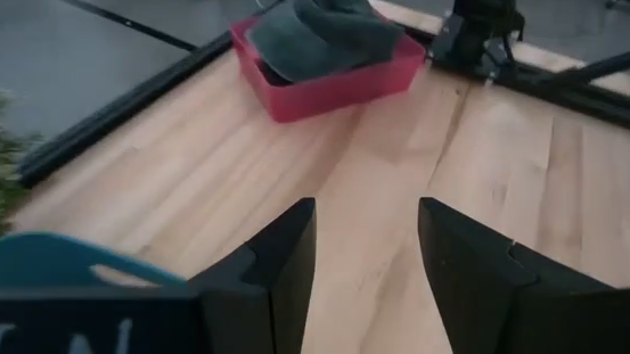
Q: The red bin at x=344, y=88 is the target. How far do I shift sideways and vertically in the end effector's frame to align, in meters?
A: right by 0.001 m, down by 0.038 m
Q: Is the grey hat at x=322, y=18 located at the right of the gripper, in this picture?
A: no
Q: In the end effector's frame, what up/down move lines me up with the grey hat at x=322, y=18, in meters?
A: up by 0.056 m
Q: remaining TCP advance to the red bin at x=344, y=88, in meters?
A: 0.430 m
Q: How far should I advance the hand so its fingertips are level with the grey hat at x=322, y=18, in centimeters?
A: 43.3 cm
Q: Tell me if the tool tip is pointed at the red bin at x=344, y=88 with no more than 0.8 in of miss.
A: no
